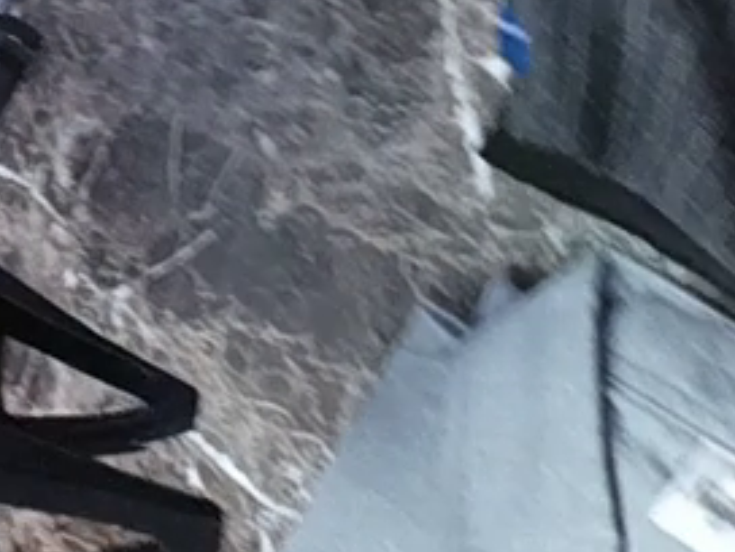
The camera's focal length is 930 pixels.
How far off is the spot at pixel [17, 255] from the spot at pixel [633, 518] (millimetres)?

Estimated: 344 mm.

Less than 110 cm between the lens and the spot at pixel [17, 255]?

Yes

